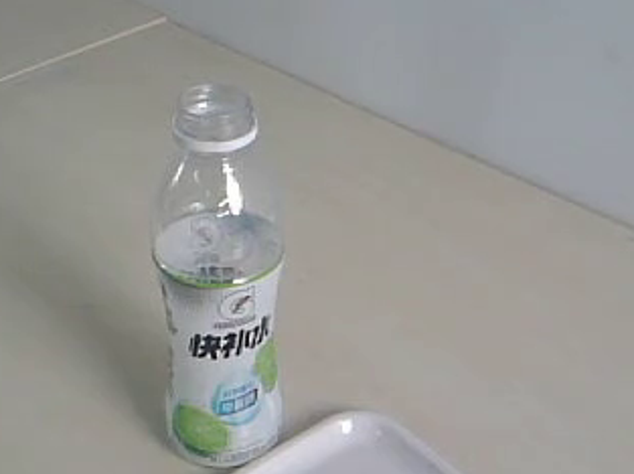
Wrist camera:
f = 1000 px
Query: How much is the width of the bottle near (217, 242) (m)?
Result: 0.055 meters or so.
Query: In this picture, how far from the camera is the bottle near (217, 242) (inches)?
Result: The bottle near (217, 242) sits about 17.7 inches away.
